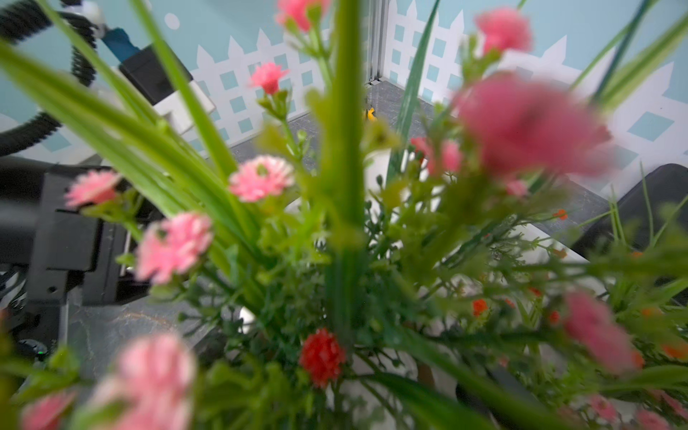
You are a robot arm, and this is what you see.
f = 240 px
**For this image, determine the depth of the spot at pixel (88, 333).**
About 29.2 centimetres

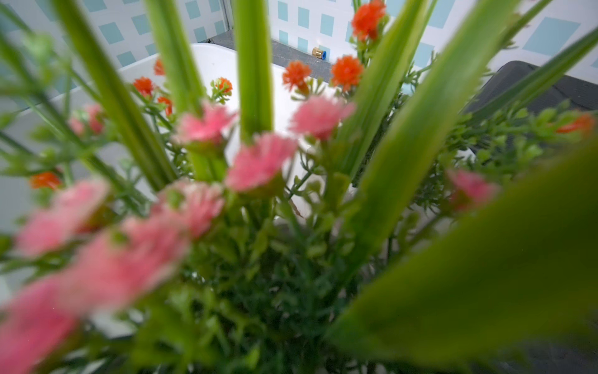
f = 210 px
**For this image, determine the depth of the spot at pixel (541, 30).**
About 23.4 centimetres

